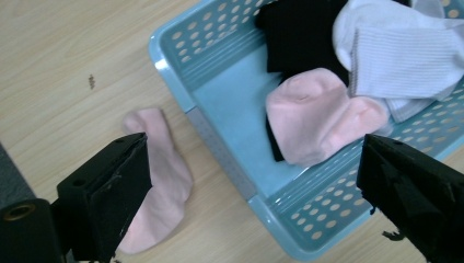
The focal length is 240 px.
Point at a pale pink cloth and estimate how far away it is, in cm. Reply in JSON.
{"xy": [159, 217], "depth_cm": 24.9}
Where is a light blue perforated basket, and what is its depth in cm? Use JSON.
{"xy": [207, 47], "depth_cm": 24.9}
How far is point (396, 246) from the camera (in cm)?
26.6
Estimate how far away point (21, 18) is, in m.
0.255
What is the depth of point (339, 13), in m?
0.238
